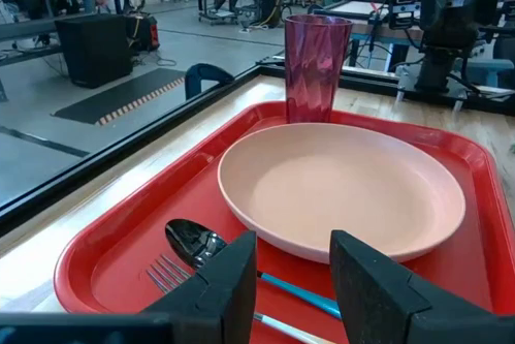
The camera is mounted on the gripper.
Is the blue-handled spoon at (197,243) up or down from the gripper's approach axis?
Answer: down
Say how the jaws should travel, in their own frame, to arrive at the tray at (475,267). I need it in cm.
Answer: 17.6 to the right, 11.2 down, 15.9 forward
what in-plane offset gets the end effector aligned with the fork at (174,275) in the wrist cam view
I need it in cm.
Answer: 8.7 to the left, 10.6 down
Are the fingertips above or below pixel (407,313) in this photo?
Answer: above
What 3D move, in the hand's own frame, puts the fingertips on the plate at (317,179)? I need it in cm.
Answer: 4.8 to the right, 6.9 down, 28.0 forward
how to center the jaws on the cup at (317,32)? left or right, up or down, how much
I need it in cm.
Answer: 4.9 to the right, 9.5 up
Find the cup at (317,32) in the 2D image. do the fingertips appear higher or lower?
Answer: lower
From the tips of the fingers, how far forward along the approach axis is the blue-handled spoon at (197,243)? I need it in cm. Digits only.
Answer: 14.9
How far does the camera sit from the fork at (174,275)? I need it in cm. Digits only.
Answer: 27.6
